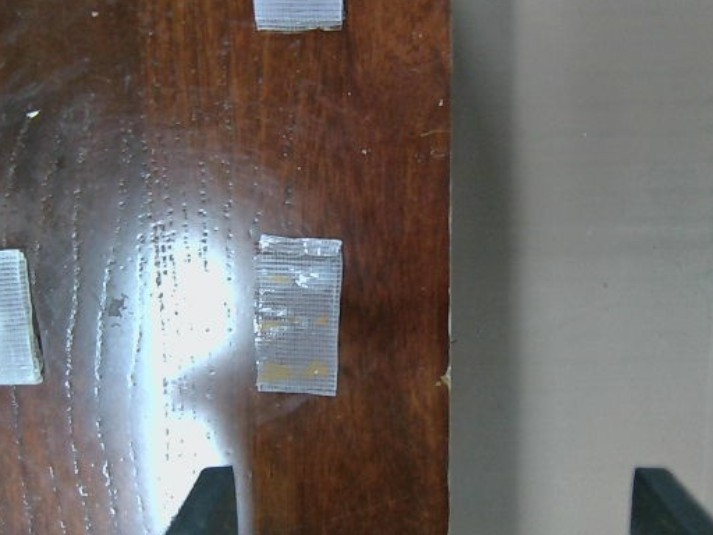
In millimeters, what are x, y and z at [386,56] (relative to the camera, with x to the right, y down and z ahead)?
(11, -76, 233)

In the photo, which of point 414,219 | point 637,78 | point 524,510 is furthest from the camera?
point 524,510

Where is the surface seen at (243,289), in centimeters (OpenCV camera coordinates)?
(-4.3, 0.8, 24.4)

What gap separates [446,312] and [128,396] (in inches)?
4.97

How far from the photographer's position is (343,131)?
9.32 inches

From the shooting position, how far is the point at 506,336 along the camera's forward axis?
463 millimetres

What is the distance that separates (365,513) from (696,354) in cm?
32.0

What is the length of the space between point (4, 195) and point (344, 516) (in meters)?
0.178

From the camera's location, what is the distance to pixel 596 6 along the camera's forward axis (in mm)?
438

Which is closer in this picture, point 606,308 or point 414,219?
point 414,219

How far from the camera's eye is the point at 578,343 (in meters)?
0.462

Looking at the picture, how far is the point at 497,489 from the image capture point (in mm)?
475

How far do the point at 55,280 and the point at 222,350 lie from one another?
6.8cm

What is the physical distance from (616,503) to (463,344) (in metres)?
0.167

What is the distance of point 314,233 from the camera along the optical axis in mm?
241

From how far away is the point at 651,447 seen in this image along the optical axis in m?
0.469

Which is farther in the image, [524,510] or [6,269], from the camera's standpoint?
[524,510]

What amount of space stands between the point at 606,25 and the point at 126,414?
1.278 feet

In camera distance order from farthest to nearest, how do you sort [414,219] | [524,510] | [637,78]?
[524,510], [637,78], [414,219]

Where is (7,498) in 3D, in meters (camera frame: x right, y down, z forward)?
(-0.138, 0.091, 0.256)

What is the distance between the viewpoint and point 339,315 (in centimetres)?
24.4

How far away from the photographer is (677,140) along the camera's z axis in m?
0.447

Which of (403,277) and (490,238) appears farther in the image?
(490,238)
